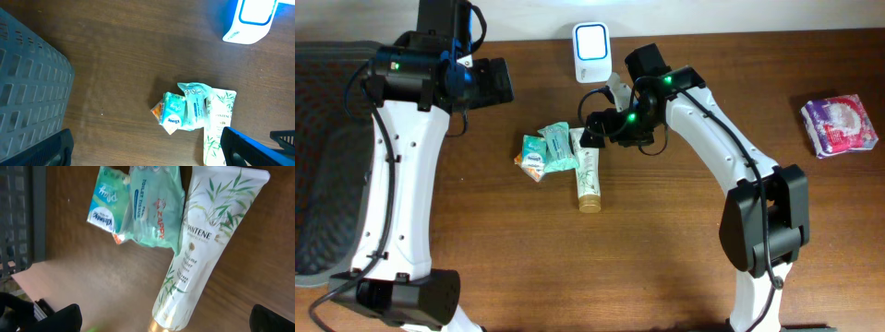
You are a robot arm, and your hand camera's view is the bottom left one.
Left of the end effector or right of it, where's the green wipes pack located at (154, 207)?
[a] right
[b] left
b

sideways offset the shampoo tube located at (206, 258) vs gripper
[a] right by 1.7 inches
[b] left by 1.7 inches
a

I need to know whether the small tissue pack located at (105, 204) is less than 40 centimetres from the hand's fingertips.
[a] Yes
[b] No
a

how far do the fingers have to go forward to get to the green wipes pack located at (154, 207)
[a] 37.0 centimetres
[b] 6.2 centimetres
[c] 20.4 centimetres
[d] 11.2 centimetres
d

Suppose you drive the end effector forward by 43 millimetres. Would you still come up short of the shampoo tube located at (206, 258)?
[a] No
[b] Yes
b

